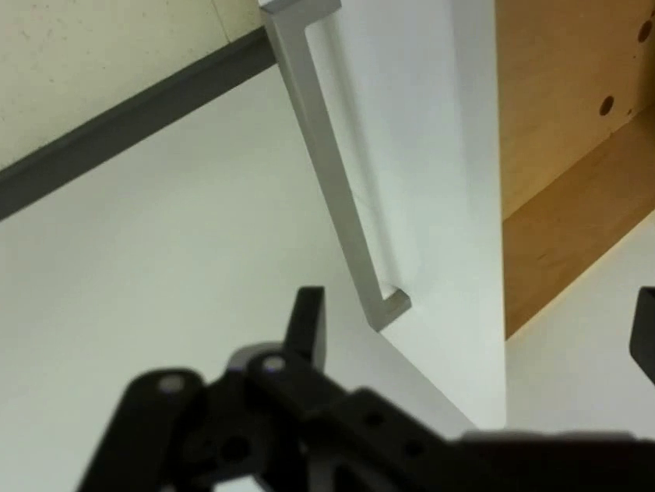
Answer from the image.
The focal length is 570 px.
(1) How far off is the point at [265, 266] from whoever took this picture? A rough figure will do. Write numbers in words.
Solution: Twenty-eight inches.
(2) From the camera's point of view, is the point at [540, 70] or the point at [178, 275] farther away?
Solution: The point at [178, 275].
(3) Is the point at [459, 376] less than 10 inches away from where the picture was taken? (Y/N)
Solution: N.
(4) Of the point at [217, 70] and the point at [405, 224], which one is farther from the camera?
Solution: The point at [217, 70].
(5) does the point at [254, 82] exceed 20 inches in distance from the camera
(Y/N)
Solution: Y.
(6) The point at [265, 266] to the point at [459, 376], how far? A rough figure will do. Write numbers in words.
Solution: Fourteen inches.
